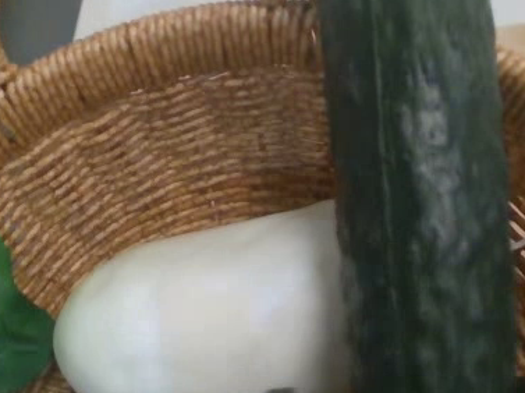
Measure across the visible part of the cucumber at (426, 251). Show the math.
Physical size ≈ 3.5 cm
Edges: (343, 259), (508, 245)
Size in the image = √((508 - 343)² + (259 - 245)²) = 166 px
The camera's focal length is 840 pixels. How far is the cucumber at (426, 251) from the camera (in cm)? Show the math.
Distance from the camera = focal length · physical size / size in the image = 840 · 3.5 / 166 = 17.7 cm
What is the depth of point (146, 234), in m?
0.281
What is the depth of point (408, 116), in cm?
17.6
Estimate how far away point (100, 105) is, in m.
0.250
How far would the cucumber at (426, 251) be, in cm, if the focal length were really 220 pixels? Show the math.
Distance from the camera = focal length · physical size / size in the image = 220 · 3.5 / 166 = 4.6 cm
